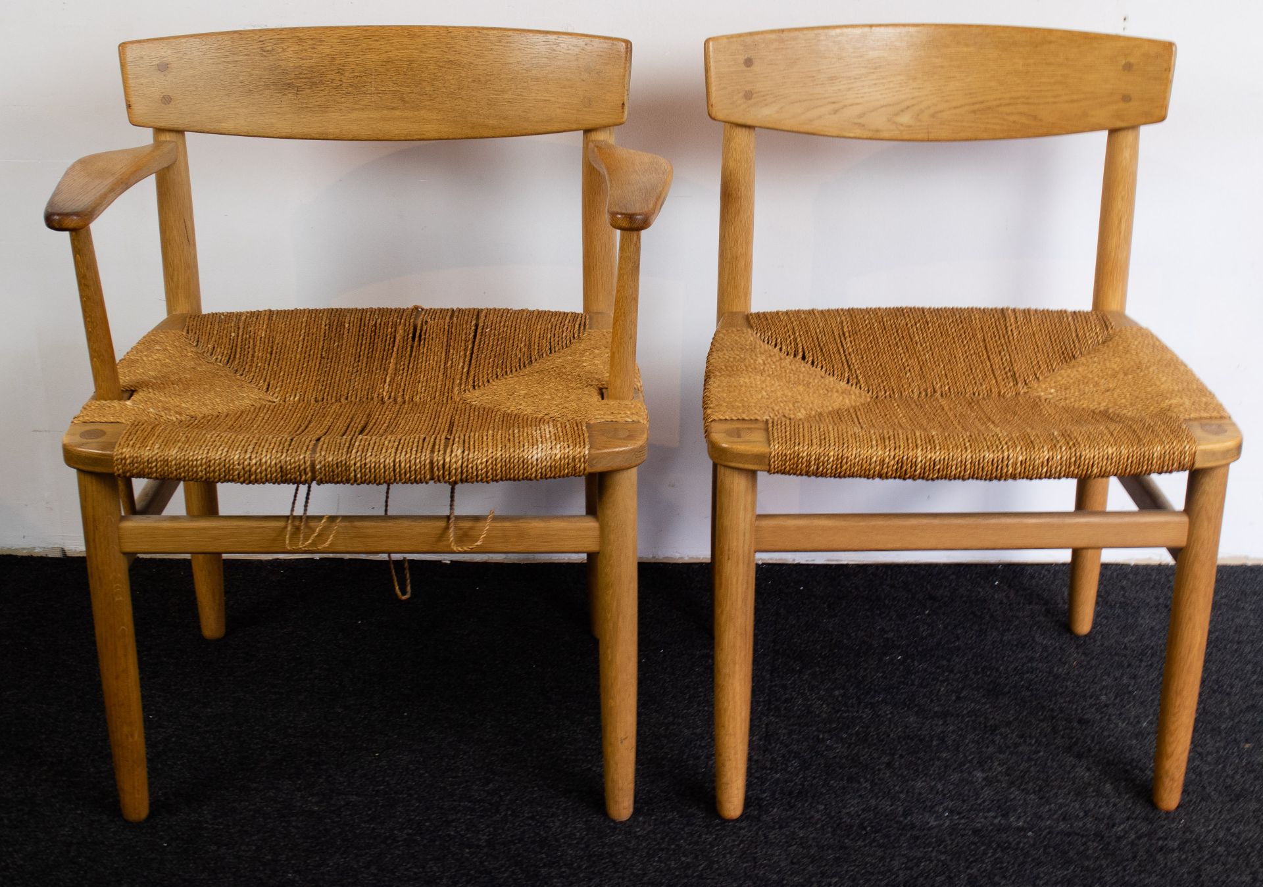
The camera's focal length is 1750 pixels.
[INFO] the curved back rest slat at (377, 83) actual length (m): 0.49
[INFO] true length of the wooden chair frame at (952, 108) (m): 0.79
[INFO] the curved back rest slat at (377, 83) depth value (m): 1.70
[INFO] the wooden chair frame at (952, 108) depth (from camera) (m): 1.71
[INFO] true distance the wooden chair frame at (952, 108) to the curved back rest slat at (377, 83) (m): 0.56
